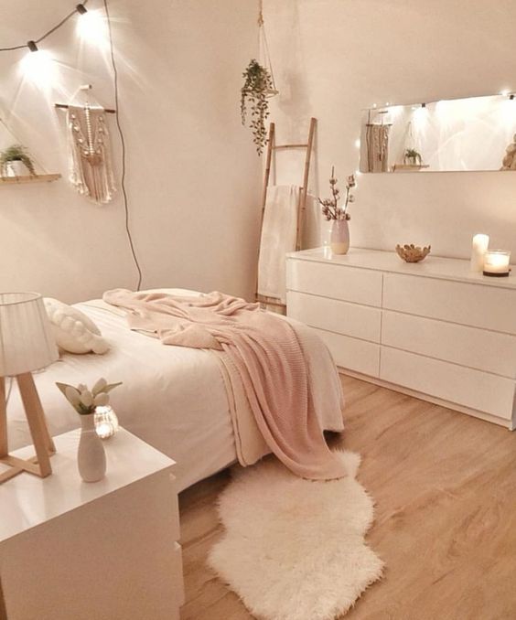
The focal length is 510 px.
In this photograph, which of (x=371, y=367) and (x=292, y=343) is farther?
(x=371, y=367)

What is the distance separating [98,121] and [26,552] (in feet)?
8.83

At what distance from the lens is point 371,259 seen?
10.6 feet

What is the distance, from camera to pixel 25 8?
2.81 meters

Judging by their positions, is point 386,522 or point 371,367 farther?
point 371,367

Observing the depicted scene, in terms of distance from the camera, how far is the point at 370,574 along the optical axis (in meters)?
1.67

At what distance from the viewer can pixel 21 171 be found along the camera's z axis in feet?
9.27

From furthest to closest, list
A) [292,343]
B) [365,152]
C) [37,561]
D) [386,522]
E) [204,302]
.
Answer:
[365,152] → [204,302] → [292,343] → [386,522] → [37,561]

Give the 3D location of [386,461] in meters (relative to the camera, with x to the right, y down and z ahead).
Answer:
(0.59, 0.70, 2.35)

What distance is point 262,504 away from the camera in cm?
203

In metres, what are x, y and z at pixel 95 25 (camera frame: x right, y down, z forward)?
(-0.99, -1.74, 3.11)

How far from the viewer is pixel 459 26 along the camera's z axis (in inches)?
114

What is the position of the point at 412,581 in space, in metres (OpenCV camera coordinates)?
(0.50, 0.88, 1.66)

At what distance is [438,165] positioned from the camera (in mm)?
3096

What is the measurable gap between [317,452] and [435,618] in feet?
2.85

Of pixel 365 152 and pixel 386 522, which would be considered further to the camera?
pixel 365 152

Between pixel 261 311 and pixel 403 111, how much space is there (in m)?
1.65

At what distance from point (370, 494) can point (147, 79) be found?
2.90 meters

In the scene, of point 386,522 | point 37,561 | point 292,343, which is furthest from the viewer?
point 292,343

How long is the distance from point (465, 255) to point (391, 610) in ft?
7.13

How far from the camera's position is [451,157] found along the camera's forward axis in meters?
3.02

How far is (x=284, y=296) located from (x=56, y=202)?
1.76 m

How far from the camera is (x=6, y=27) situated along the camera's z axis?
109 inches
